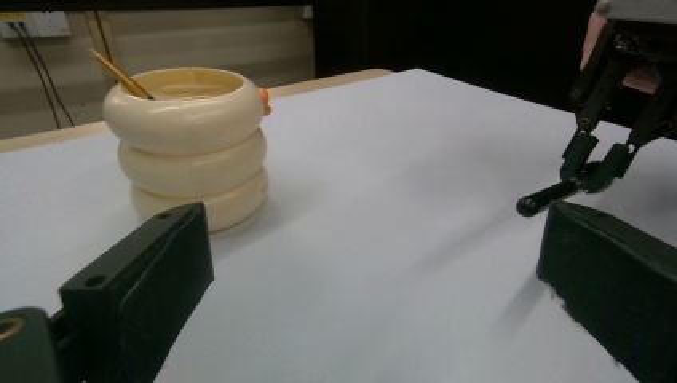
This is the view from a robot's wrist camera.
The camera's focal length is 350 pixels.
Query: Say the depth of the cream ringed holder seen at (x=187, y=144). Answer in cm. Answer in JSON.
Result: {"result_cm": 20.9}
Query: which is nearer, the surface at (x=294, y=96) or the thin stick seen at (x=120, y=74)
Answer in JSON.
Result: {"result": "thin stick seen at (x=120, y=74)"}
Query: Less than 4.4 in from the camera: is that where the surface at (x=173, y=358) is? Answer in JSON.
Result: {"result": false}
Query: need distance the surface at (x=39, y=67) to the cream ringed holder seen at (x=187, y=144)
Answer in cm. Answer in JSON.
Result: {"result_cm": 128.8}
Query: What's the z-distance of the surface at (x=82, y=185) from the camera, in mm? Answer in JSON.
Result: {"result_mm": 296}
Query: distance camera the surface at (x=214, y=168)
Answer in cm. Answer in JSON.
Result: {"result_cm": 22.5}
